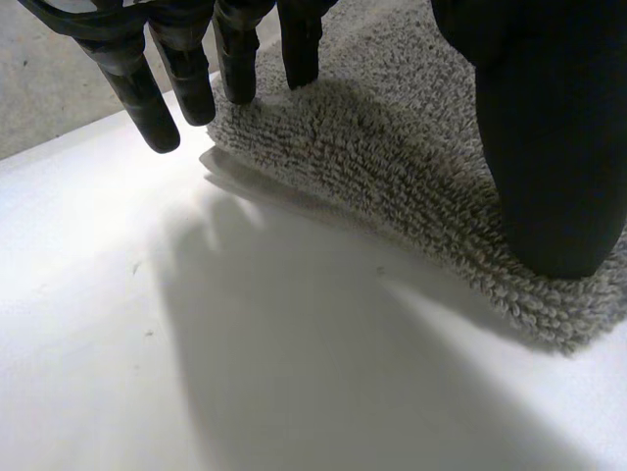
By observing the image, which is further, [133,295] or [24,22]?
[24,22]

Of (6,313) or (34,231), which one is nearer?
(6,313)

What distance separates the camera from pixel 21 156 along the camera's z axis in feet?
1.747

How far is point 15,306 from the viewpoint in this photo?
1.018ft

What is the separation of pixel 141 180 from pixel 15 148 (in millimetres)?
286

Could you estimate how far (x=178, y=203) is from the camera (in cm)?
37.1

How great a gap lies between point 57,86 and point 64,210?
26.0 cm

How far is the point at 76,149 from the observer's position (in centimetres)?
50.9

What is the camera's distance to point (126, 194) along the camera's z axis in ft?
1.326

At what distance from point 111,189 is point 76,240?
0.257ft

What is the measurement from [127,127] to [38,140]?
14.7 centimetres

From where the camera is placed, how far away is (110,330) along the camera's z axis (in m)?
0.273

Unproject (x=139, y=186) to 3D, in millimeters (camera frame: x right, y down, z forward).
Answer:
(-186, -55, 409)

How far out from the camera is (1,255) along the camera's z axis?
0.357 metres

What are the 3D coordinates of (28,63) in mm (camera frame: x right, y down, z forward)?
(-391, -240, 522)

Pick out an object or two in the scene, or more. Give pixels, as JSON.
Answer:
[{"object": "towel", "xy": [392, 167]}]

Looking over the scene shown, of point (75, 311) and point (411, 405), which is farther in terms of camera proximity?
point (75, 311)

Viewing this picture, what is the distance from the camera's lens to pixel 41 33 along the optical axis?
0.516 metres
